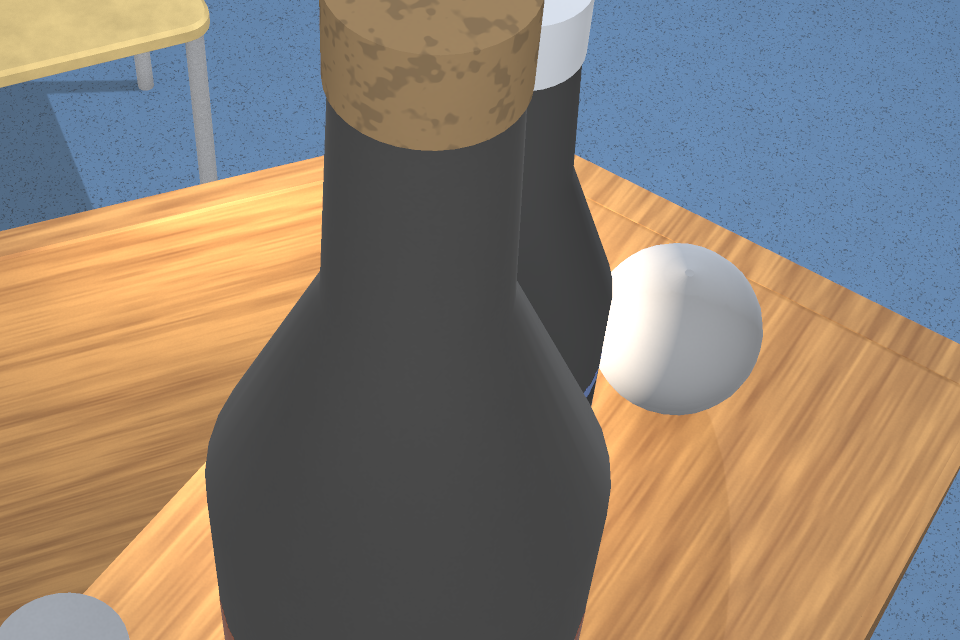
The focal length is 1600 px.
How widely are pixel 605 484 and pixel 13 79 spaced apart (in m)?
2.08

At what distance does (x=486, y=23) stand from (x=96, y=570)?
58.4 cm

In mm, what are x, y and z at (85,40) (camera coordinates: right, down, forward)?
(-557, -395, 2265)

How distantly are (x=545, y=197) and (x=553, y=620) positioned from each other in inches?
3.99

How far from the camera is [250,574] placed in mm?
283

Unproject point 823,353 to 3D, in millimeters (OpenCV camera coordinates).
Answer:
(121, 12, 564)

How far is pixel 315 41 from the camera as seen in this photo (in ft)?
9.77

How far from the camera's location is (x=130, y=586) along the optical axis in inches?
19.27

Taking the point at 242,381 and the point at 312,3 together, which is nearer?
the point at 242,381

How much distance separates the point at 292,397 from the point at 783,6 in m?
2.99

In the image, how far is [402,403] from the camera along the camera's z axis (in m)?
0.25

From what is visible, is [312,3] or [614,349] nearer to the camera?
[614,349]

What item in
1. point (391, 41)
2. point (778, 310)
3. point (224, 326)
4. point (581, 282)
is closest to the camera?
point (391, 41)

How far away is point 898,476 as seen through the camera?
20.97 inches

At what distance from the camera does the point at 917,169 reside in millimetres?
2860

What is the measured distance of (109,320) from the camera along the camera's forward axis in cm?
61.4

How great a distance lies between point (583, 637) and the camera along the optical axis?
0.49m

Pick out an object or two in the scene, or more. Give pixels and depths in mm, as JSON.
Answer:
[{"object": "ball", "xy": [680, 329], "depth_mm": 501}]
